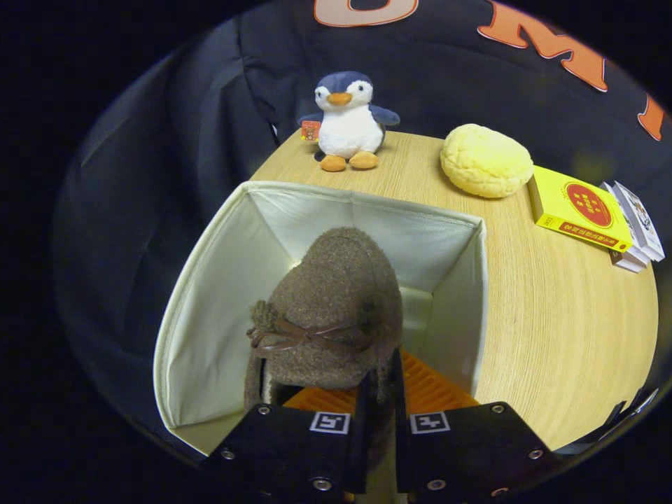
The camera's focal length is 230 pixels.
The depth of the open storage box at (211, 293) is 7 inches.
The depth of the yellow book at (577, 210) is 9 inches.
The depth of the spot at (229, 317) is 8 inches.
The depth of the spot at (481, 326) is 4 inches.
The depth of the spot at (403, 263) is 8 inches.
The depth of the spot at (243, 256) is 8 inches.
